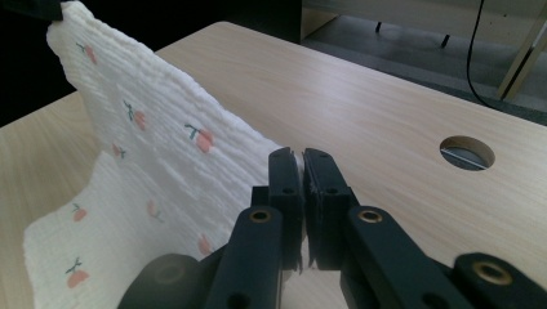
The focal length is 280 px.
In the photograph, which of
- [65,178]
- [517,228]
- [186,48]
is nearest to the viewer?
[517,228]

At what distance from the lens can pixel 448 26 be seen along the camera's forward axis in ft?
3.936

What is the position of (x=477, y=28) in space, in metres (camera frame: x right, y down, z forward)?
(0.841, -0.515, 1.142)

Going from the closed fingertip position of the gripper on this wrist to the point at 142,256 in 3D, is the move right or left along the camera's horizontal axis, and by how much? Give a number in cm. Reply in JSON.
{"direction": "left", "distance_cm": 12.8}

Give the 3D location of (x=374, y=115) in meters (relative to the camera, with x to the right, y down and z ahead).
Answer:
(0.126, -0.048, 0.346)

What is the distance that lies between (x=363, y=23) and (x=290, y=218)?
211.5 cm

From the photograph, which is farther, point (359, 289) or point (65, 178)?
point (65, 178)

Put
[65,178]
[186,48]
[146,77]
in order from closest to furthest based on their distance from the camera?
[146,77] < [65,178] < [186,48]

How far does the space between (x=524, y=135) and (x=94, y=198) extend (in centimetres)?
47.1

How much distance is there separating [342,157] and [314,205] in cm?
23.8

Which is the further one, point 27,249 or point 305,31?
point 305,31

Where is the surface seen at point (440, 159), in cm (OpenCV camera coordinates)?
(17.3, 0.5, 28.8)

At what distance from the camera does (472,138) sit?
30.0 cm

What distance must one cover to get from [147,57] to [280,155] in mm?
137

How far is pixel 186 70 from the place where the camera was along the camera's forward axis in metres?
0.492

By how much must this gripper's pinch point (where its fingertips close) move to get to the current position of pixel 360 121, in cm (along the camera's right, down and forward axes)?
(9.8, -4.6, 23.0)

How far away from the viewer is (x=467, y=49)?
1.519 m

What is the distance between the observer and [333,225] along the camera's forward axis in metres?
0.074

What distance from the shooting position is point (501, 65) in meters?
1.374

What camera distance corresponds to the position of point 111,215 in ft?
0.964

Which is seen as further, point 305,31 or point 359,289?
point 305,31

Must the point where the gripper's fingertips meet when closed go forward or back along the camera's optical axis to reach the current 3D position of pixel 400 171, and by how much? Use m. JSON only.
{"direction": "forward", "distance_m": 0.171}

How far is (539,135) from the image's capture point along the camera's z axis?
29.0 centimetres

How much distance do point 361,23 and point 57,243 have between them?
6.744 feet

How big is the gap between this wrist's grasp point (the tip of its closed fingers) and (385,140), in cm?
23.5

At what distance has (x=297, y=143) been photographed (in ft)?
1.090

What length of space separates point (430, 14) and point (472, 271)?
147.6 centimetres
